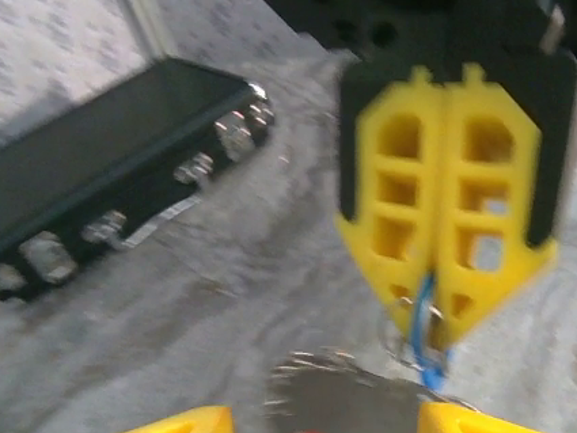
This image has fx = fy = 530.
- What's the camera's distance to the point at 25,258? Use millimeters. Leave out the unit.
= 433
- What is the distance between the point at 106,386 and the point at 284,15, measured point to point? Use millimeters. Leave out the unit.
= 312
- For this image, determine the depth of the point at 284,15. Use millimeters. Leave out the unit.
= 141
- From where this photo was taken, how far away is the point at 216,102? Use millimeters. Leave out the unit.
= 506
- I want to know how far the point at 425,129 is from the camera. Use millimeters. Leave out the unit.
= 117
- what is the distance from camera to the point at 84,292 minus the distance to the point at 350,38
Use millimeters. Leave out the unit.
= 311
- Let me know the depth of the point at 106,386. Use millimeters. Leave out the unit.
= 371
